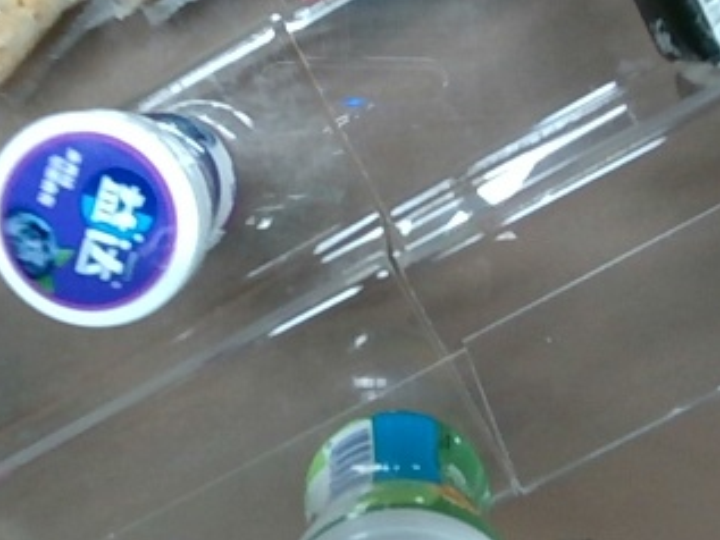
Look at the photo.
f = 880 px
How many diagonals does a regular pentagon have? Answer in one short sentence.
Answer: A regular pentagon has five diagonals.
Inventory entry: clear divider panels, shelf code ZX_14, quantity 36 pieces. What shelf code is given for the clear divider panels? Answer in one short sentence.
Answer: The shelf code is ZX_14.
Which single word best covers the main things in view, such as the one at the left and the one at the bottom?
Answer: Containers
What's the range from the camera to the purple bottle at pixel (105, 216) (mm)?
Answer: 217
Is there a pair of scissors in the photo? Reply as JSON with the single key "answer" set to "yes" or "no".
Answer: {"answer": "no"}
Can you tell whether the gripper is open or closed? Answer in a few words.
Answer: No, gripper not clearly visible
